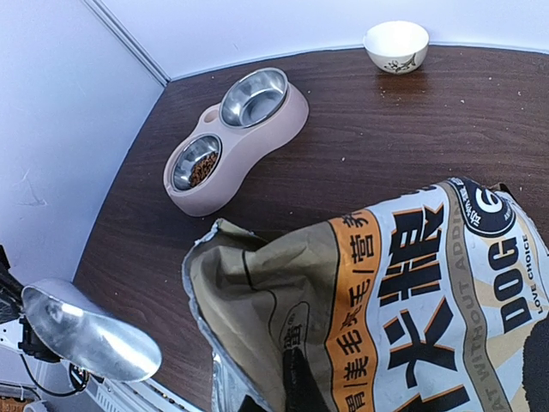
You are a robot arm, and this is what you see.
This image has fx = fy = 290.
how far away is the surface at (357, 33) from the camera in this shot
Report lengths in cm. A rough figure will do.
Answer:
53
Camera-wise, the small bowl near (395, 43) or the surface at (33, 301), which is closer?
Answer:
surface at (33, 301)
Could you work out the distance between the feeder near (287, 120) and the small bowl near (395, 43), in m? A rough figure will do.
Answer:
0.26
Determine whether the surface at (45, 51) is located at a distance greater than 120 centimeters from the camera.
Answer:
Nope.
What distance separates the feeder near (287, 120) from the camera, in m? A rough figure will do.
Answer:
0.47
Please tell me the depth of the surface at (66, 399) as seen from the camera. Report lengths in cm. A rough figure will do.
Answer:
43
